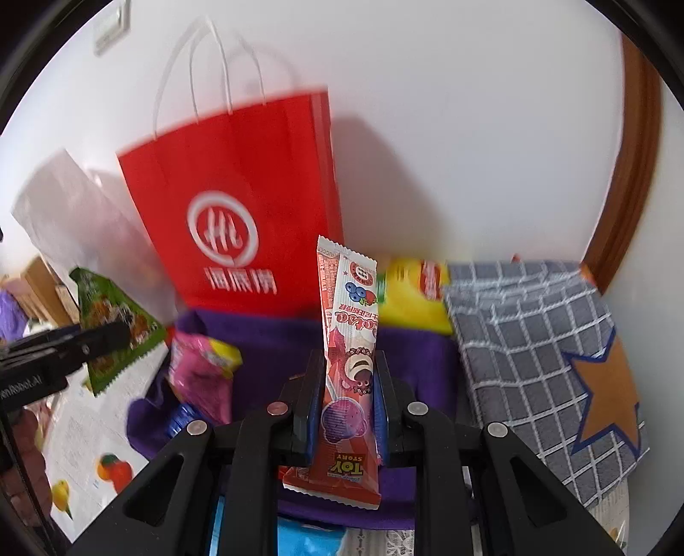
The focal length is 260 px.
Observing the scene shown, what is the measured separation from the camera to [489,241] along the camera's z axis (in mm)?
347

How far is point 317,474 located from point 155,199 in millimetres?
282

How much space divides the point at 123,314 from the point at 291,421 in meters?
0.142

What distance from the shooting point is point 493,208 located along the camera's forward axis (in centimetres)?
31.2

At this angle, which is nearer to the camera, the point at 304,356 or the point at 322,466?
the point at 322,466

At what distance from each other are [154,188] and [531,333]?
453mm

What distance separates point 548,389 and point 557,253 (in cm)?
26.2

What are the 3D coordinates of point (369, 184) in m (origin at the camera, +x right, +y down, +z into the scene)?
(0.029, -0.133, 0.309)

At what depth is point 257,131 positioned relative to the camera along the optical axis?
0.536 ft

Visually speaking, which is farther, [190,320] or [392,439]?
[190,320]

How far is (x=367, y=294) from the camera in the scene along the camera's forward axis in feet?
0.392

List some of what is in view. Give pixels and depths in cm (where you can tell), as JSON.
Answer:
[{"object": "orange star", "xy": [605, 392]}, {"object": "pink packet", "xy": [200, 372], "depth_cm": 22.6}, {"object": "yellow chip bag", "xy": [414, 299], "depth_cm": 30.9}]

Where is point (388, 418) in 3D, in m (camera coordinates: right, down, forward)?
(0.013, 0.039, 0.074)

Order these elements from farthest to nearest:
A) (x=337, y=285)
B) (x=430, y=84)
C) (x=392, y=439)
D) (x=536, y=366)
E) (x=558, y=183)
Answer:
1. (x=558, y=183)
2. (x=536, y=366)
3. (x=430, y=84)
4. (x=337, y=285)
5. (x=392, y=439)

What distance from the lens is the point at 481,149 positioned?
26.0 cm

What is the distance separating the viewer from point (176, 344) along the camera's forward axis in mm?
251

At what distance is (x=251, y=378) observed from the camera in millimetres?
280

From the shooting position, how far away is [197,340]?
10.20 inches
